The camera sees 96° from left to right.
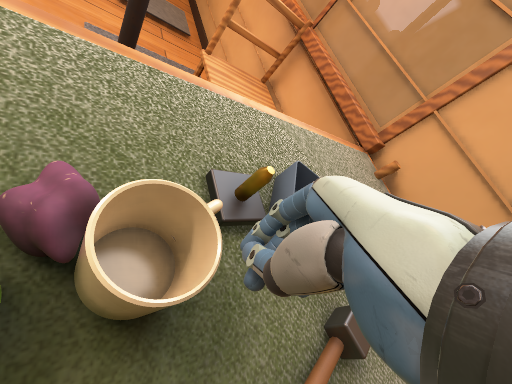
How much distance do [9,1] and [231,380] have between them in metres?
0.498

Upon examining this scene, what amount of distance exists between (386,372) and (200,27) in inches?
105.99

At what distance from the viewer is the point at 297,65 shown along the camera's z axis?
128.2 cm

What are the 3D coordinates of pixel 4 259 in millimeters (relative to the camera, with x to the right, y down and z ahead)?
(-185, 50, 168)

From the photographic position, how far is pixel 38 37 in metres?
0.271

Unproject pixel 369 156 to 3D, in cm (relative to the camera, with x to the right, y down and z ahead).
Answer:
(46.3, -14.5, 93.5)

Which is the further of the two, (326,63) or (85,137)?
(326,63)

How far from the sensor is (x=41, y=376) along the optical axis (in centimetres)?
15.3

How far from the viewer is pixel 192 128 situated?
1.179ft

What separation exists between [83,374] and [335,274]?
20.5 centimetres

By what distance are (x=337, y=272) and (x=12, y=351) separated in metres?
0.217

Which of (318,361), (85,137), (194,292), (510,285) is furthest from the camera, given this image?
(318,361)

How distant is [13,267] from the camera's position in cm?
16.9

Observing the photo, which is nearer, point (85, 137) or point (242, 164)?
point (85, 137)

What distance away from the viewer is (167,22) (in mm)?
1887

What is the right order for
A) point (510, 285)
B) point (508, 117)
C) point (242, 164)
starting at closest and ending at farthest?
point (510, 285) → point (242, 164) → point (508, 117)

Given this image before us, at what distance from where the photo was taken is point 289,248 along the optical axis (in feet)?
0.281

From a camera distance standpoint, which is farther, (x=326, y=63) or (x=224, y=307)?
(x=326, y=63)

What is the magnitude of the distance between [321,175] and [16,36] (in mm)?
544

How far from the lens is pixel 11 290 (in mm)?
163

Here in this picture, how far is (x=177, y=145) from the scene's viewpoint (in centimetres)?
32.4

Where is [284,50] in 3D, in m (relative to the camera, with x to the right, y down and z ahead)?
(0.156, -0.777, 1.257)

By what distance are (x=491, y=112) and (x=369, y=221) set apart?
96.2 cm
